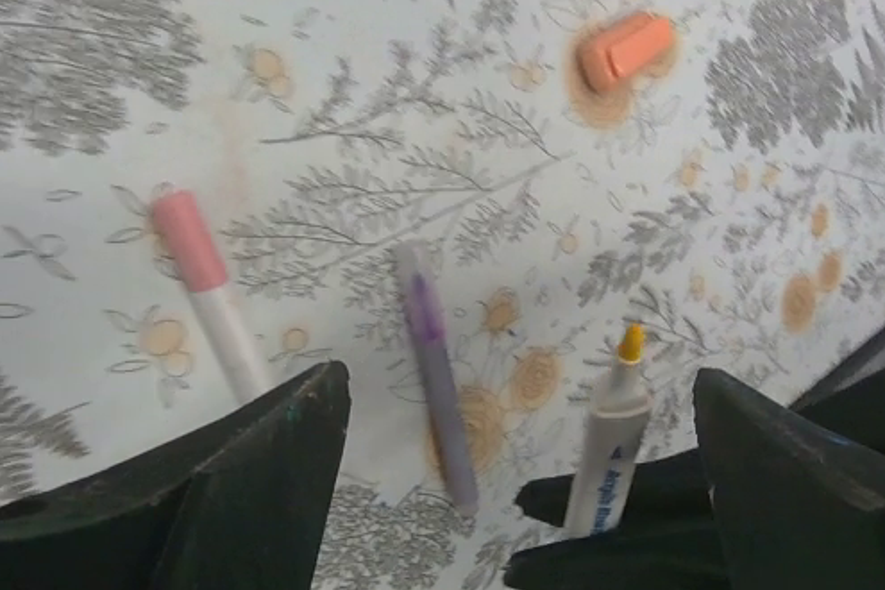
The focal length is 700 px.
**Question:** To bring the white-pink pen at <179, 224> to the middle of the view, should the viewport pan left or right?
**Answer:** Left

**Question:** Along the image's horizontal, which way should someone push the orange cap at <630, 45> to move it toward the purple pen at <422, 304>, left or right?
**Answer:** Left

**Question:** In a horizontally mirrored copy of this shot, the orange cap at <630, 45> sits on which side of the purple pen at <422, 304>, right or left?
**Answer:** Left

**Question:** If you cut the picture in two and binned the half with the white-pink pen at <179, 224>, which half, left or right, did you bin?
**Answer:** Left

